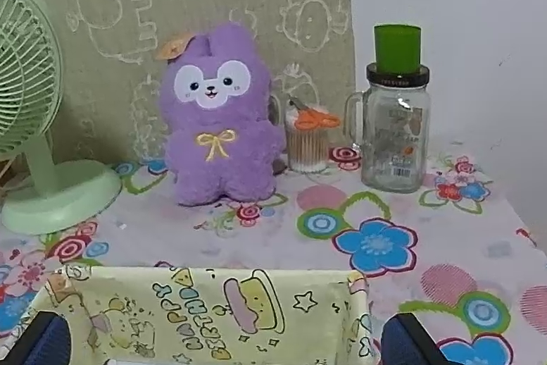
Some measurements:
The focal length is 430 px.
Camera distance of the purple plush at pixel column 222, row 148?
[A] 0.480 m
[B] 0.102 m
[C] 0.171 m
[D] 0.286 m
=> [A]
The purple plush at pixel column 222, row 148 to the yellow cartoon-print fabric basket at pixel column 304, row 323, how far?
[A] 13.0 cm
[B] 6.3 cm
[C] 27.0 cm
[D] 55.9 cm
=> [C]
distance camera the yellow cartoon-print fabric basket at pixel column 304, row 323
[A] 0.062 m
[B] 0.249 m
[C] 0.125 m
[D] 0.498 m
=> [B]
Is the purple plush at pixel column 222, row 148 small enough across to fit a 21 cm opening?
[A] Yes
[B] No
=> [A]
